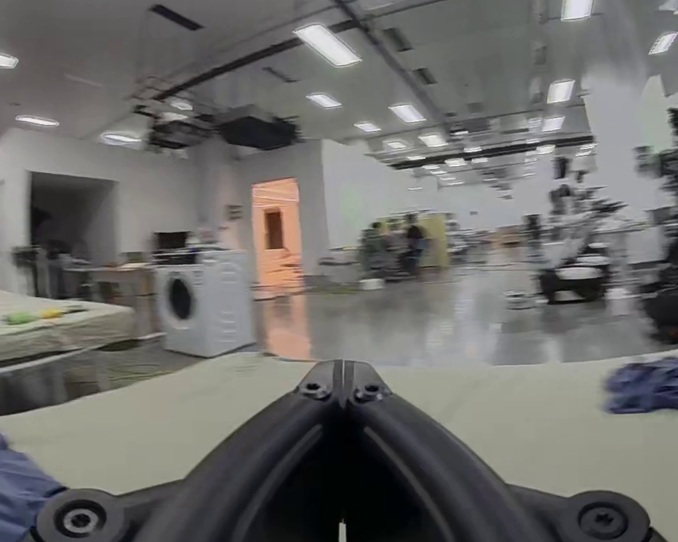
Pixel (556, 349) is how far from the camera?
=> Estimated at 237.1 cm.
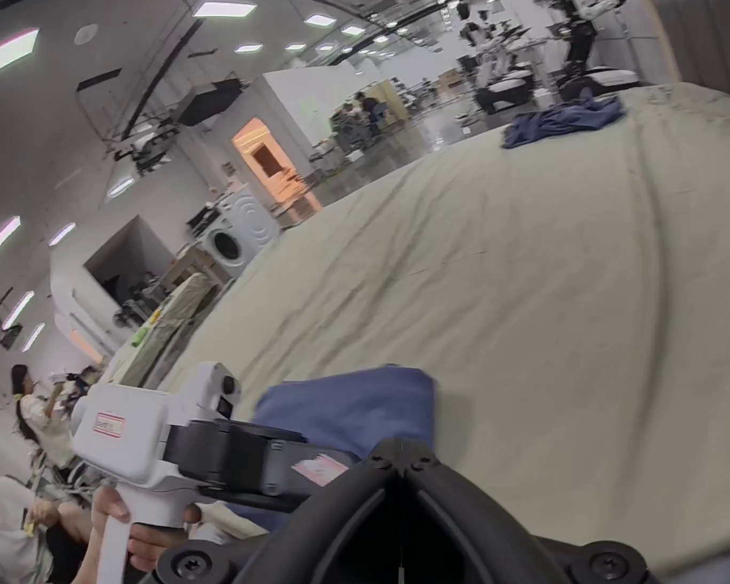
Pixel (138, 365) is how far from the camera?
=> Estimated at 132.1 cm.
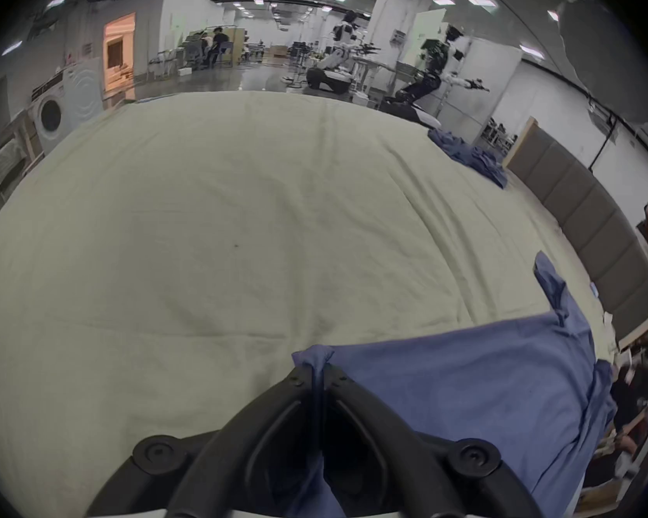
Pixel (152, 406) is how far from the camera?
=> Estimated at 8.1 cm.
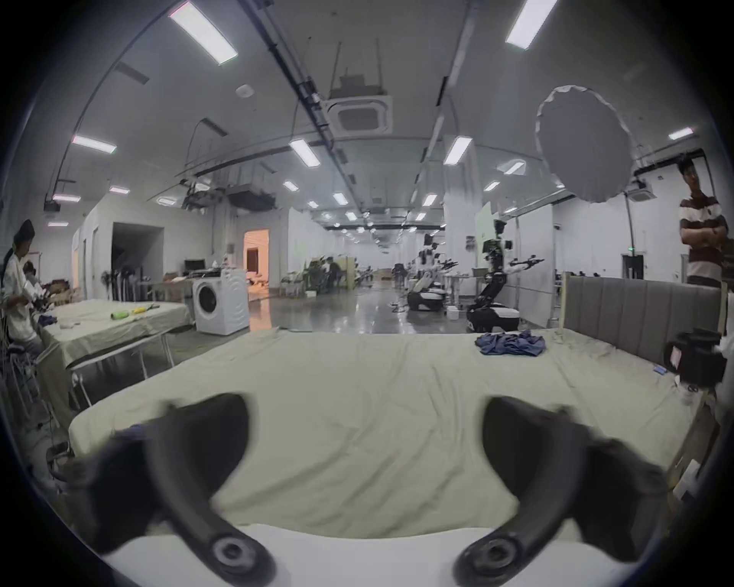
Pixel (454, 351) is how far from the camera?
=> Estimated at 87.0 cm.
